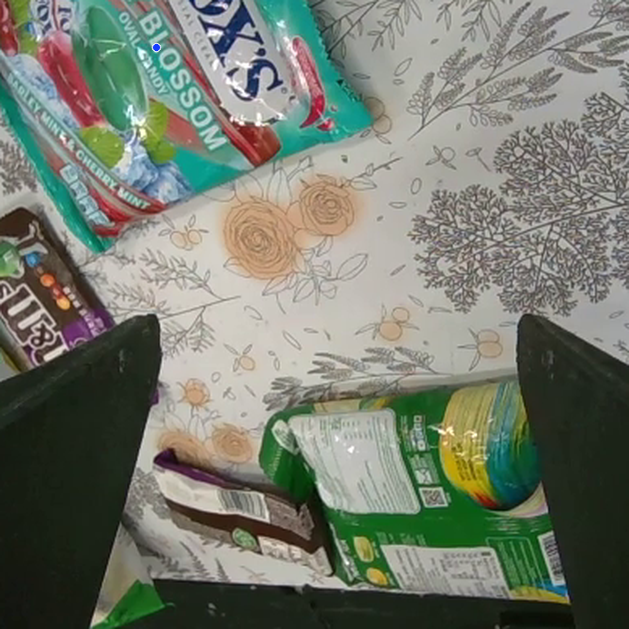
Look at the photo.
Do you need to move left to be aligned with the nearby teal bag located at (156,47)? yes
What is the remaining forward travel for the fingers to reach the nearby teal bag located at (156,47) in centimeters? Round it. ~15 cm
